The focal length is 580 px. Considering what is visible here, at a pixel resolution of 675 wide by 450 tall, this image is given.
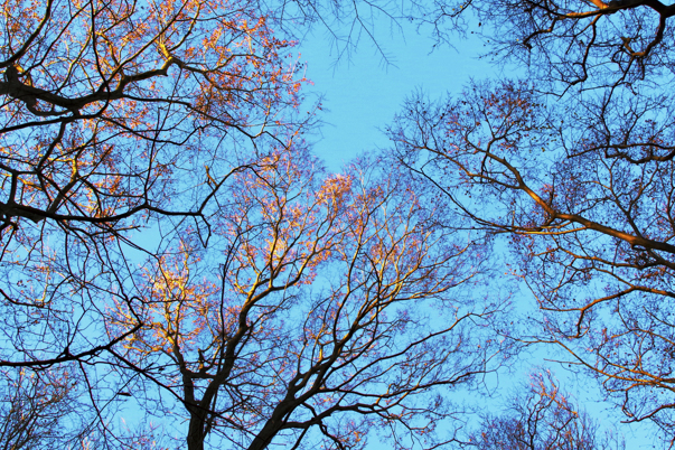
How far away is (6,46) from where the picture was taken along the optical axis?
4.66m

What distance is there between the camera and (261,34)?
540 cm

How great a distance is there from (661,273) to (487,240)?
7.50ft

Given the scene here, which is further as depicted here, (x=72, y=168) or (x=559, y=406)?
(x=559, y=406)

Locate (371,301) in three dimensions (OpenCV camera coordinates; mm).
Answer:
(576, 1244, 9862)

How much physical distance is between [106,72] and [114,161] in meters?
1.07

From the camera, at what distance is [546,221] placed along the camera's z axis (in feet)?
25.0

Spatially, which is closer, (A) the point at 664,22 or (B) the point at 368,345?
(A) the point at 664,22

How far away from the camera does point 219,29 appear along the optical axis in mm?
5438

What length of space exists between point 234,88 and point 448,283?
5998 mm

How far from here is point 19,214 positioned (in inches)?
133

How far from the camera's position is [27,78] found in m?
4.58

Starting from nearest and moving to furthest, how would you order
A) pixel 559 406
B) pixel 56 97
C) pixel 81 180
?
pixel 81 180 < pixel 56 97 < pixel 559 406

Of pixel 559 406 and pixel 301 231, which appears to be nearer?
pixel 301 231

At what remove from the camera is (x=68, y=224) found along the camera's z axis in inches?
158

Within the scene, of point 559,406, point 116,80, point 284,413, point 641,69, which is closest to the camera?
point 116,80

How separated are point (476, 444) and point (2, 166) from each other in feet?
33.7

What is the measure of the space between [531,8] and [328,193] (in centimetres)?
500

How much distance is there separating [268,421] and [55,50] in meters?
5.92

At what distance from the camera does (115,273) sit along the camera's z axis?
3432 millimetres

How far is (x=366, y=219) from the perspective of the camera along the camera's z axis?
10177 millimetres

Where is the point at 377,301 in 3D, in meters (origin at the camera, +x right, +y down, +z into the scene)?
(0.69, 1.25, 9.91)

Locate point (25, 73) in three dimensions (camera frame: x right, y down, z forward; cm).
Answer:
(-231, -113, 427)
